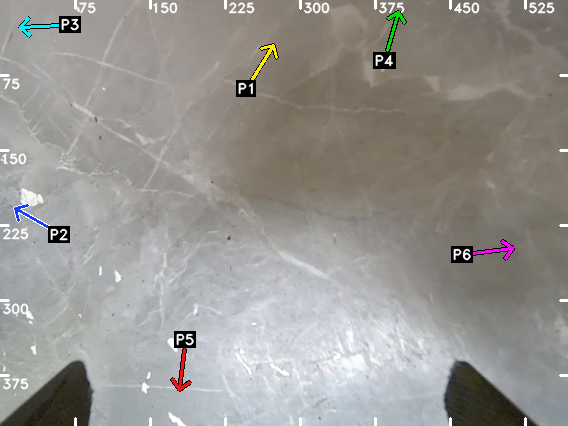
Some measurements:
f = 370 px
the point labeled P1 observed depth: 13 centimetres
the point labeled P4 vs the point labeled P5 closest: the point labeled P4
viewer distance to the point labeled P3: 16 centimetres
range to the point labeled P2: 18 centimetres
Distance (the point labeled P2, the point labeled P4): 19 centimetres
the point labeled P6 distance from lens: 12 centimetres
